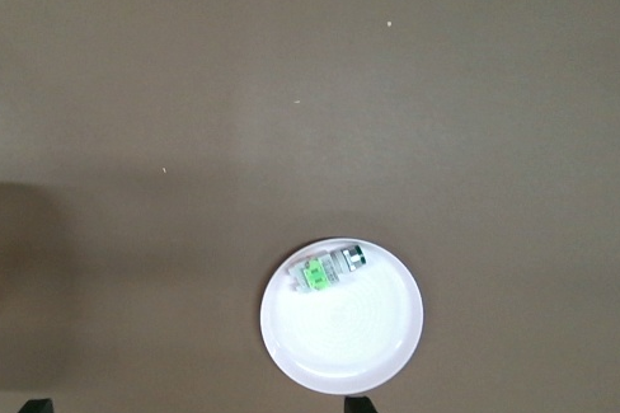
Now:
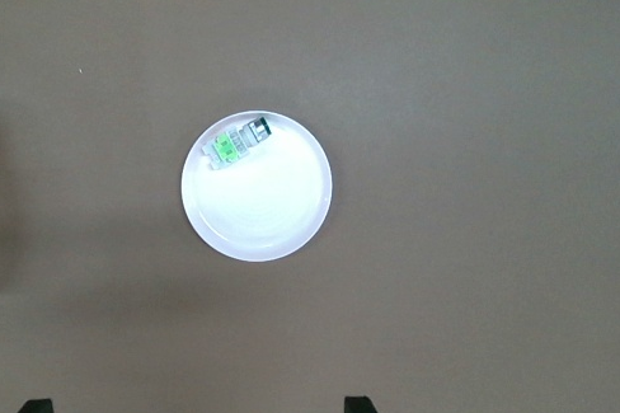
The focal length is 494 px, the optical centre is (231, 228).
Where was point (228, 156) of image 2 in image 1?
[317, 284]
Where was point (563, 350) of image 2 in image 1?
out of view
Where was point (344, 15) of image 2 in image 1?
[458, 146]
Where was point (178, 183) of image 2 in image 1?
[257, 303]
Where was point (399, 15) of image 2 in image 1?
[516, 153]
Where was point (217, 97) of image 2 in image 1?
[310, 215]
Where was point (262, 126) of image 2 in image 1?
[357, 256]
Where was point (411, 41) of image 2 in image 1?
[524, 181]
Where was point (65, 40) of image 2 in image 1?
[152, 135]
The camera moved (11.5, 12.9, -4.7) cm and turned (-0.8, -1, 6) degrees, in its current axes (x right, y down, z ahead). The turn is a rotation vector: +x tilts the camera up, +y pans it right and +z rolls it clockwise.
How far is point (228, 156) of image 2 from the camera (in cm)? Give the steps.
Match in image 1: (317, 284)
Lens distortion: small
Corrected for the turn = (317, 284) rotated by (0.8, 1, -6) degrees = (331, 267)
Parallax in y = 267 − 156 = 111 px
Pixels from centre = 267 − 228 = 39 px
Depth = (focal length × move down − pixels from centre × move ahead) / parallax = (494 × 12.9 − 39 × (-4.7)) / 111 = (6372.6 − (-183.3)) / 111 = 6555.9 / 111 = 59.1 cm
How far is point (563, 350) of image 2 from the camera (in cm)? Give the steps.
Match in image 1: out of view, so can't triangulate
Depth by eye ≈ 63.5 cm
